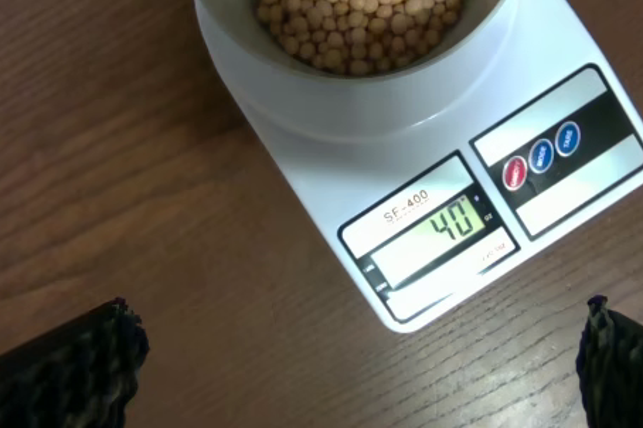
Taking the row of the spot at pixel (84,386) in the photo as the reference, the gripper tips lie above it.
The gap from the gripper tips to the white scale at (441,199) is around 0.123 m.
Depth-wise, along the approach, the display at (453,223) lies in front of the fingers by 0.110 m.
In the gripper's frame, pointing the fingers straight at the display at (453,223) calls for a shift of 0.042 m to the right and 0.042 m down.
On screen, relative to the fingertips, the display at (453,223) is higher.
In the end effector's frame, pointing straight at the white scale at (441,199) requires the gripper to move down.
